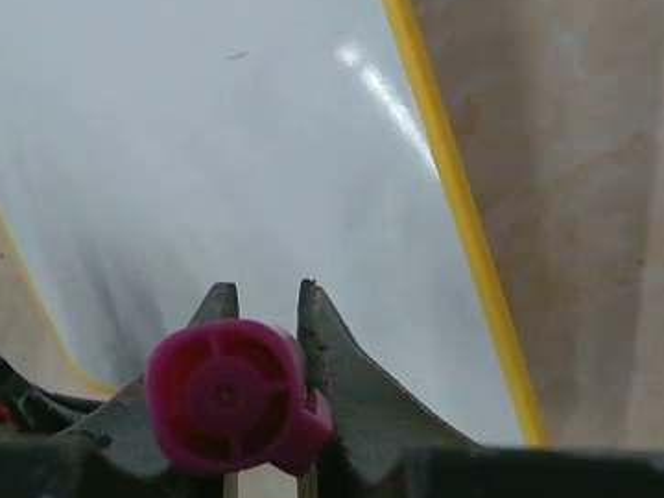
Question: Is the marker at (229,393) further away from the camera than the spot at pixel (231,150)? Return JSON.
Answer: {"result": false}

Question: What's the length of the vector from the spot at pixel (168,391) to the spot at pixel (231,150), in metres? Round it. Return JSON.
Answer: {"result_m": 0.20}

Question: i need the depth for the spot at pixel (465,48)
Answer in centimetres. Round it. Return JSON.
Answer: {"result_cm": 33}

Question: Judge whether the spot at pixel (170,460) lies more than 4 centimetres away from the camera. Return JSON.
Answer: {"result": true}

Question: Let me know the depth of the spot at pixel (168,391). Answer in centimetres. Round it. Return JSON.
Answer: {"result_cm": 7}

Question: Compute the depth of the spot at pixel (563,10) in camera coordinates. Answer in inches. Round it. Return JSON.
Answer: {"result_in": 12}

